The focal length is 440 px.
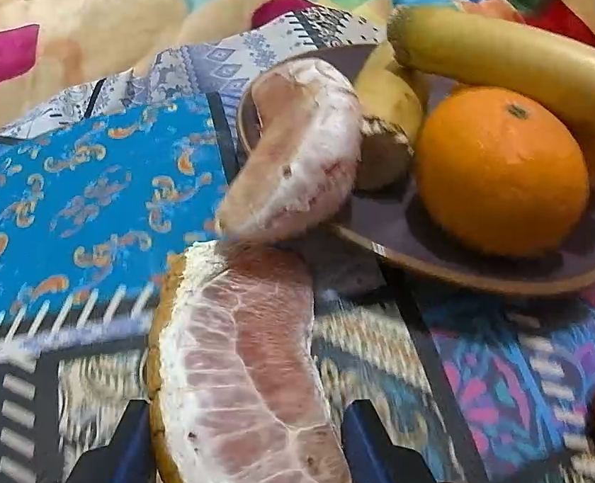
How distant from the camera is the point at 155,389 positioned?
10.2cm

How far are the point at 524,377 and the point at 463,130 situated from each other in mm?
86

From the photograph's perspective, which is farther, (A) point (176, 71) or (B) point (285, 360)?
(A) point (176, 71)

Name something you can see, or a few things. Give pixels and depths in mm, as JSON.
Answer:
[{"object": "bed", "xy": [3, 213], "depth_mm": 168}, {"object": "fleece blanket", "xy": [81, 13], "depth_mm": 383}]

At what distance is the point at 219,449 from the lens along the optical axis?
9.1 centimetres

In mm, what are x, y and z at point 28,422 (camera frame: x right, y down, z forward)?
(-85, 55, 110)

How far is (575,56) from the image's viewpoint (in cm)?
13.2

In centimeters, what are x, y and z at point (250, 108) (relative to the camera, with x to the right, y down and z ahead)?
(-2.1, -6.3, 19.6)

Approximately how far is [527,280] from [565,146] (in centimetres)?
5.0

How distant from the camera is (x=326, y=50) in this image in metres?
0.248

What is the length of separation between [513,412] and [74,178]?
0.671 ft

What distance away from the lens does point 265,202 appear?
127mm

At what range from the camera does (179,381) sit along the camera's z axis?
101mm

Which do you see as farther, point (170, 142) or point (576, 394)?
point (170, 142)

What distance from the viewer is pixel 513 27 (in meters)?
0.151

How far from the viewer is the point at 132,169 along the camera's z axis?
18.8cm

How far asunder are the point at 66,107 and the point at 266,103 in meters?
0.241
